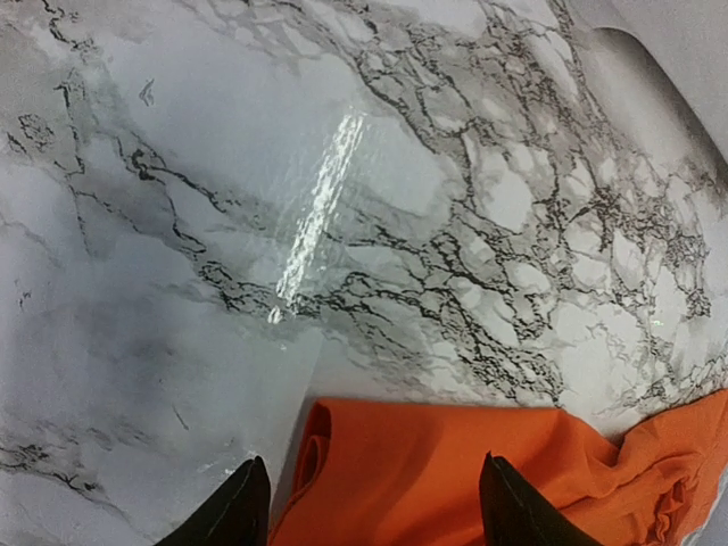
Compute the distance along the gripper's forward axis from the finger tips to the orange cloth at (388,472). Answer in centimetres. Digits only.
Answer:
1.6
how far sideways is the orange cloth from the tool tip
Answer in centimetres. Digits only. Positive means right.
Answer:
+0.5
